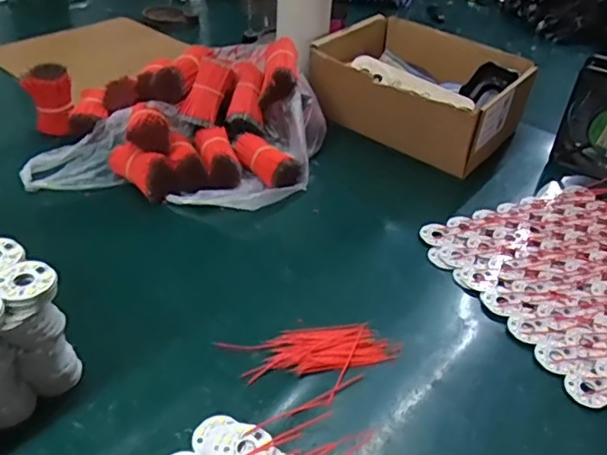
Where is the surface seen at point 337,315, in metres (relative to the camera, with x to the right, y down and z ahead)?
(0.026, 0.068, 0.442)

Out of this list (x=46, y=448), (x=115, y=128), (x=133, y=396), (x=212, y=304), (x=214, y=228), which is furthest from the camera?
(x=115, y=128)

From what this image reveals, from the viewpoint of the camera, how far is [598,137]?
1.924ft

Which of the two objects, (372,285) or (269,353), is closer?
(269,353)

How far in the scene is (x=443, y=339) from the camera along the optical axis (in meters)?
0.428

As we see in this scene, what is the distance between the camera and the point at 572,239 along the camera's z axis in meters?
0.518

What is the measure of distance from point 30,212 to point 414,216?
1.105 ft

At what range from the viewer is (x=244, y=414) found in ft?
1.208

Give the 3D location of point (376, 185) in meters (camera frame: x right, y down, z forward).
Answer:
(0.076, -0.043, 0.592)

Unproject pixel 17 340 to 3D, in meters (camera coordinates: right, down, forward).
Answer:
(-0.161, 0.064, 0.334)

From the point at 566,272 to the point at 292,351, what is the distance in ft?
0.825

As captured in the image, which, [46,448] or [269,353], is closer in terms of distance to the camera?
[46,448]

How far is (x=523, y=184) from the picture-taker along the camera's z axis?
0.600 meters

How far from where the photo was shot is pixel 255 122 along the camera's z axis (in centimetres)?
59.8

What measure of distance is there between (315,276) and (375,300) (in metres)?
0.057

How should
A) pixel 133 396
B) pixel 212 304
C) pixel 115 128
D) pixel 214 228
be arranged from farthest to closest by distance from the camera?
pixel 115 128
pixel 214 228
pixel 212 304
pixel 133 396

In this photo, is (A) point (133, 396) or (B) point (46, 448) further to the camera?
(A) point (133, 396)

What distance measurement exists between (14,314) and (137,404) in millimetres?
97

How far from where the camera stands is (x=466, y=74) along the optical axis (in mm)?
714

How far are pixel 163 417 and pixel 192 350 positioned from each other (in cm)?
5.3

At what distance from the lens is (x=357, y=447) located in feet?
1.152

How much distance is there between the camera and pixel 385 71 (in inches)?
26.06

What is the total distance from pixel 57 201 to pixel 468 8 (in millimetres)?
930
